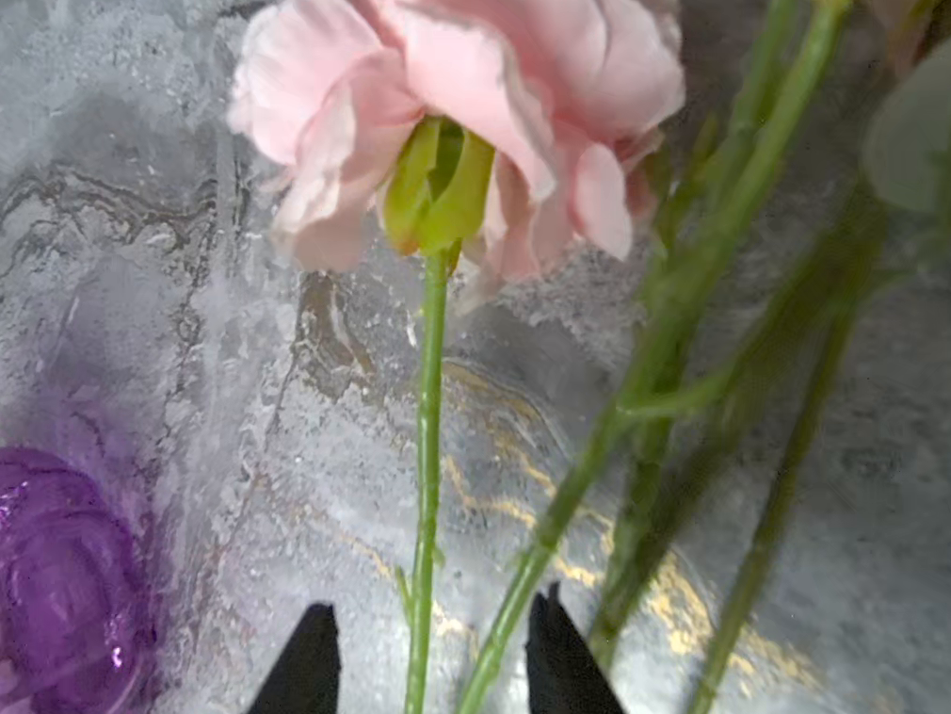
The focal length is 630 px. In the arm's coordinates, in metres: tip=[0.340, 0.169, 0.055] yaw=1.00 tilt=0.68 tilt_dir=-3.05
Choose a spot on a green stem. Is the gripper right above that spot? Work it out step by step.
Green stem: at (430, 511)
Where the gripper would land: (539, 545)
Offset right in the image: about -0.027 m
Offset up in the image: about 0.004 m
Image right, in the arm's axes = (cos(yaw), sin(yaw)) = (cos(1.00), sin(1.00)) = (0.540, 0.841)
Image up, in the arm's axes = (-sin(yaw), cos(yaw)) = (-0.841, 0.540)
Move = offset right * image right + offset up * image up = -0.027 * (0.540, 0.841) + 0.004 * (-0.841, 0.540) = (-0.018, -0.021) m
Target = tip + move = (0.340, 0.169) + (-0.018, -0.021) = (0.322, 0.148) m
Distance to move = sqrt((-0.018)^2 + (-0.021)^2) = 0.028 m
Lined up (within 0.02 m)? 0.028 >= 0.02, so no
